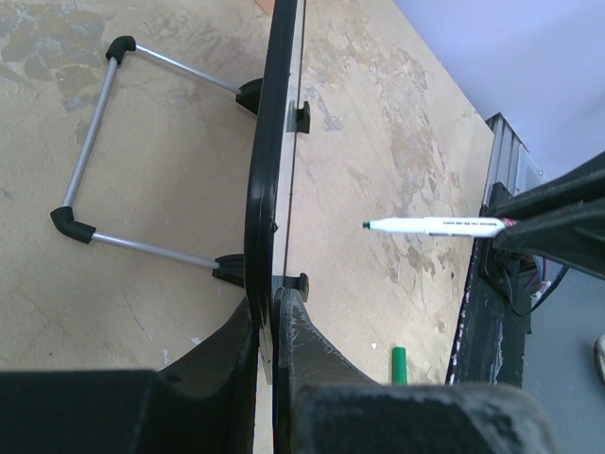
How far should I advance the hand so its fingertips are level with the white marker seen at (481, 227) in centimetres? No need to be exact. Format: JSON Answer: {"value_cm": 7}
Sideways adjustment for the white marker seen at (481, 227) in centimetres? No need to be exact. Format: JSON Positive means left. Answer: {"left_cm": -11}
